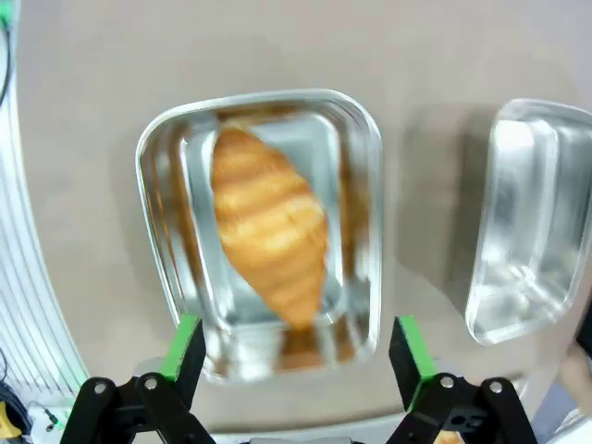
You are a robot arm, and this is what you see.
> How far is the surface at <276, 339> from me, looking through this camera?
It's roughly 0.249 m from the lens.
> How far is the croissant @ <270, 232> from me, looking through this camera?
It's roughly 0.190 m from the lens.
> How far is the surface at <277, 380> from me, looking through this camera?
It's roughly 0.291 m from the lens.
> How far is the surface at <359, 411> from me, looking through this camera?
It's roughly 0.316 m from the lens.
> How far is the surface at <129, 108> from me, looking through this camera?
It's roughly 0.202 m from the lens.
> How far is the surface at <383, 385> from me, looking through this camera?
It's roughly 0.305 m from the lens.
